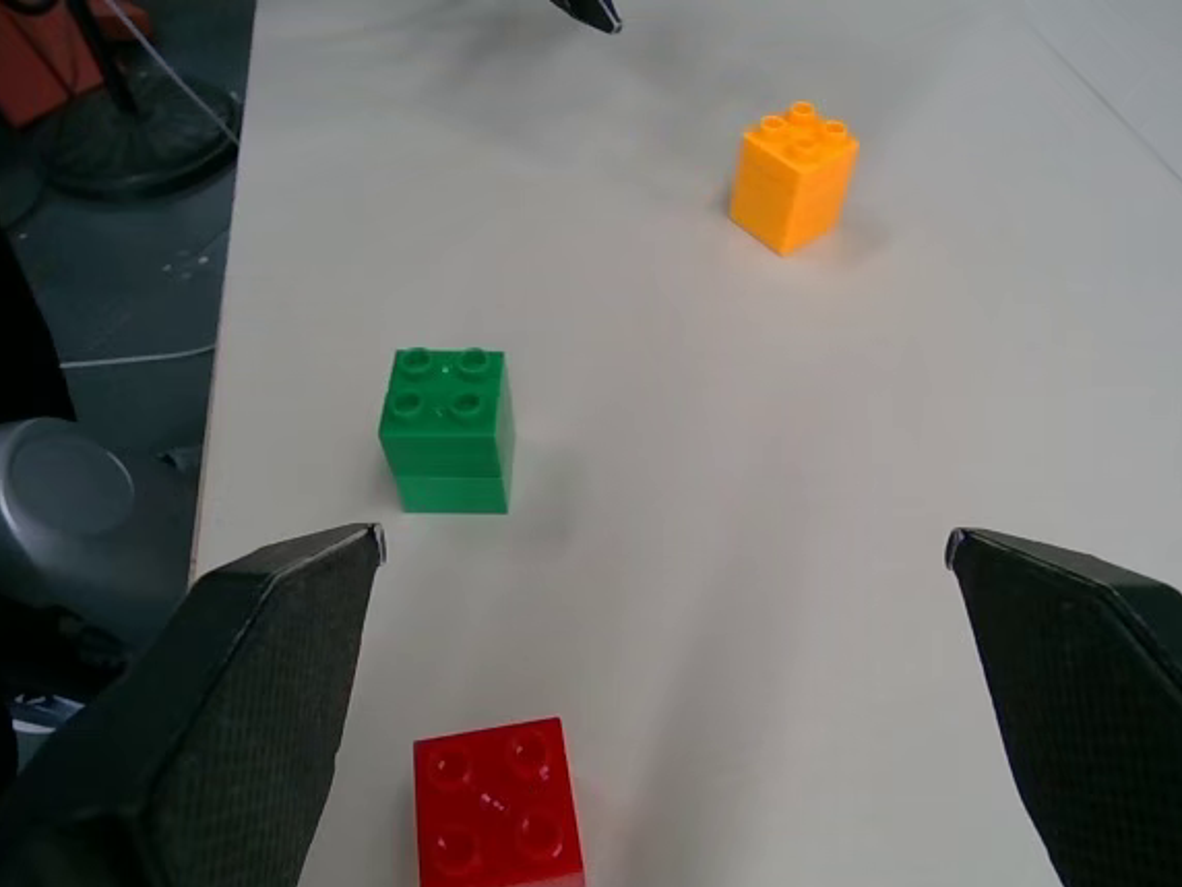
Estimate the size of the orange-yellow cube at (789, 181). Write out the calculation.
Actual span ~ 5.1 cm
Edges: (771, 246), (811, 105)
Span in pixels = sqrt((811 - 771)**2 + (246 - 105)**2) = 147 px
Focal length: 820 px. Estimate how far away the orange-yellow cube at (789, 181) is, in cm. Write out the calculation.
Depth = focal length * actual span / span in pixels = 820 * 5.1 / 147 = 28.4 cm
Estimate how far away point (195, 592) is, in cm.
7.1
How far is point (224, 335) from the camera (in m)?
0.282
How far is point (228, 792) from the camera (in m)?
0.061
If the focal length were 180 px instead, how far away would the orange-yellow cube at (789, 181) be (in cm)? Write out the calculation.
Depth = focal length * actual span / span in pixels = 180 * 5.1 / 147 = 6.2 cm
